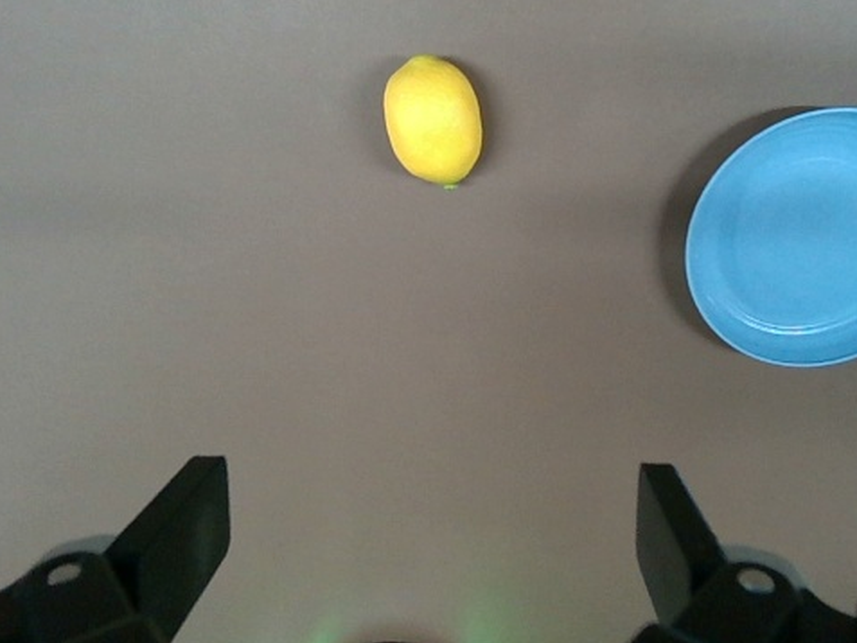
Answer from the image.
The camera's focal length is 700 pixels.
Operator: Choose which is longer in real life, the blue plate at (825, 230) or the lemon.
Robot: The blue plate.
Operator: Pretend the robot grabs the blue plate at (825, 230) and brings it to the lemon. Does the gripper carry it left or right in the frame?
Robot: Left.
Operator: can you tell me if the lemon is down or up from the blue plate at (825, 230) in the picture?
Robot: Up.
